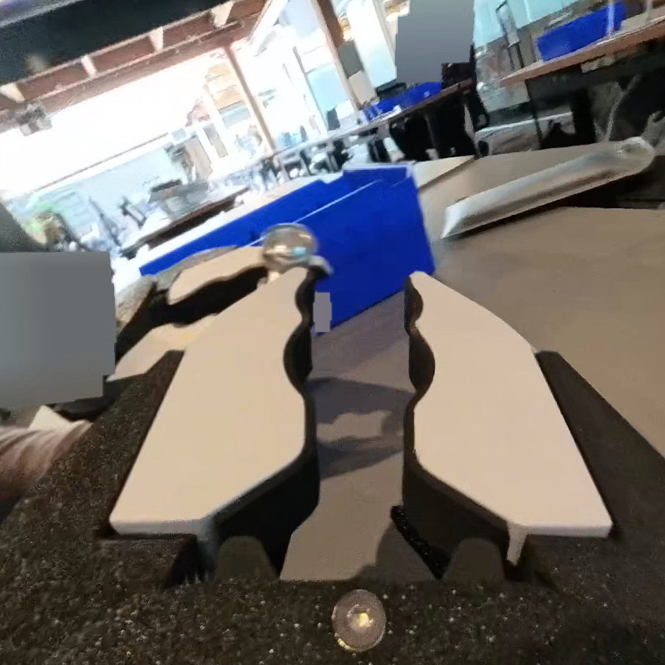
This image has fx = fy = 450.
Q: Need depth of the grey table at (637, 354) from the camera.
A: 22.1 centimetres.
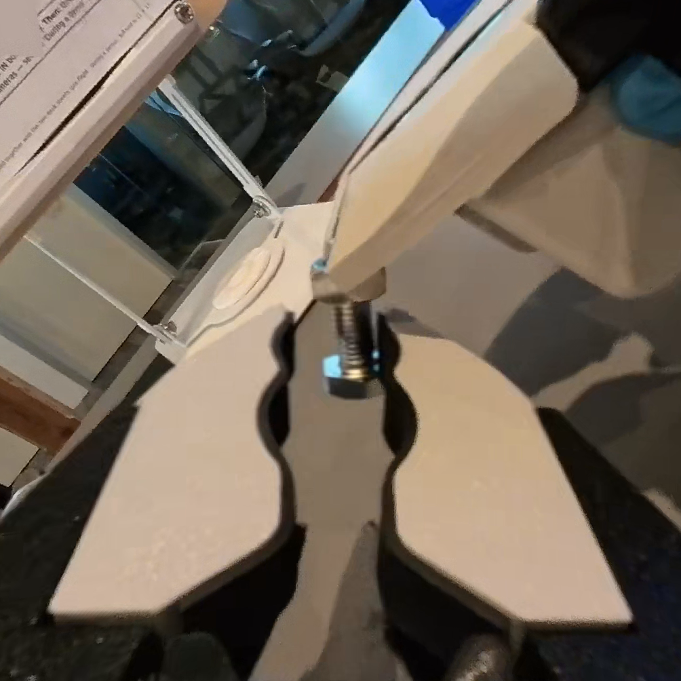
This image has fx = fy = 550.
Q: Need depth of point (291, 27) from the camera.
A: 330.0 centimetres.
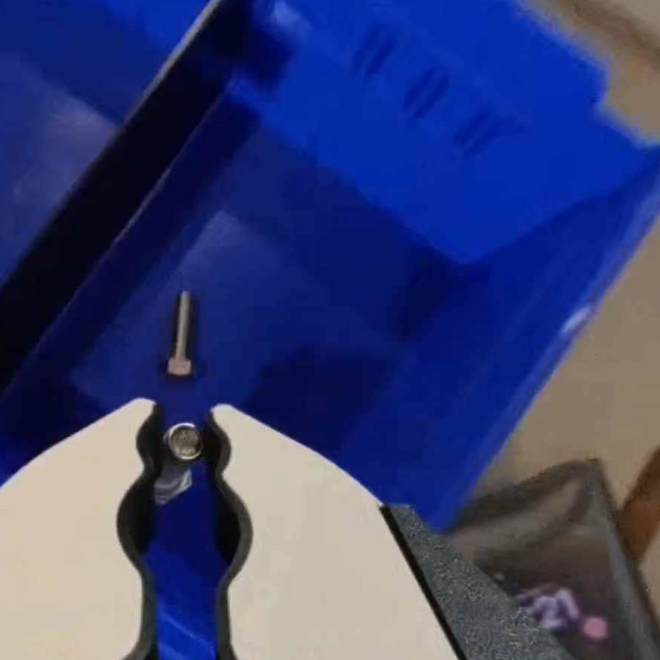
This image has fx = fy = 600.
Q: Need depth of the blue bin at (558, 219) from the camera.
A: 25.5 centimetres.
